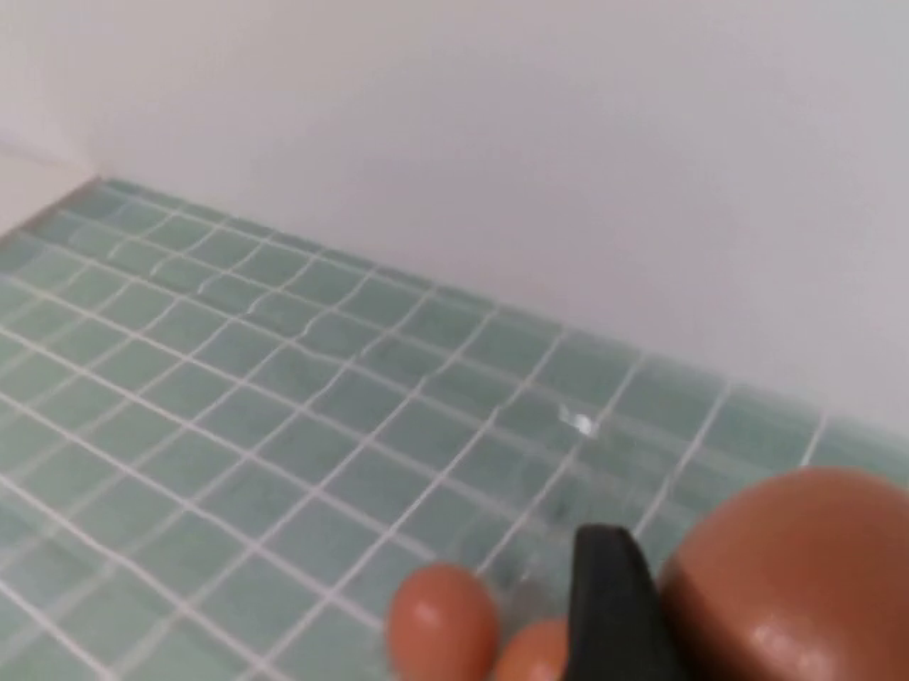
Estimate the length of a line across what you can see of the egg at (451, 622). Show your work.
Physical span ≈ 4.0 cm
Opposite edges: (387, 622), (497, 622)
Span in the image = 497 − 387 = 110 px
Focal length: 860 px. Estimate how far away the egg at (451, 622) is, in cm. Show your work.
Depth = focal length × physical span ÷ span in the image = 860 × 4.0 ÷ 110 = 31.3 cm
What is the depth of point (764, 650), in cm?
9.3
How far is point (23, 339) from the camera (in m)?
0.539
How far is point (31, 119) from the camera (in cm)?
70.9
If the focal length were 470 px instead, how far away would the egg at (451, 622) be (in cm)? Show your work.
Depth = focal length × physical span ÷ span in the image = 470 × 4.0 ÷ 110 = 17.1 cm
